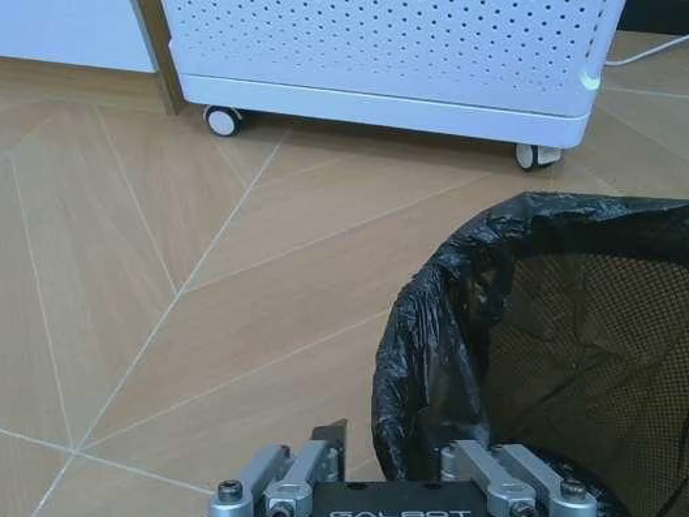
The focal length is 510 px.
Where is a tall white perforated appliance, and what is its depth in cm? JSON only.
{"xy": [504, 70], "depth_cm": 59.5}
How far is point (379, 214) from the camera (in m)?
0.666
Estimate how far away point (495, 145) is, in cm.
75.3
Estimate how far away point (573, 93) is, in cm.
59.2
